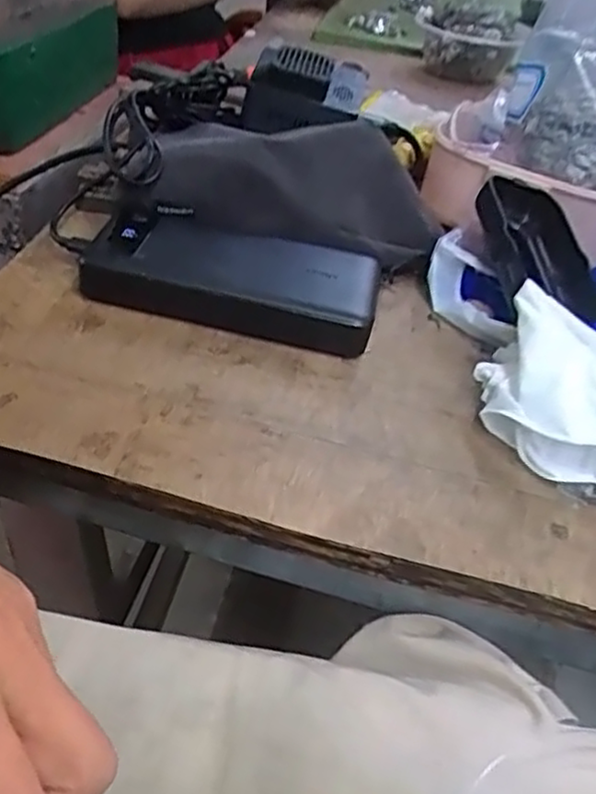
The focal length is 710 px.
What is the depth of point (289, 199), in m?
0.412
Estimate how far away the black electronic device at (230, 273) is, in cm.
38.8
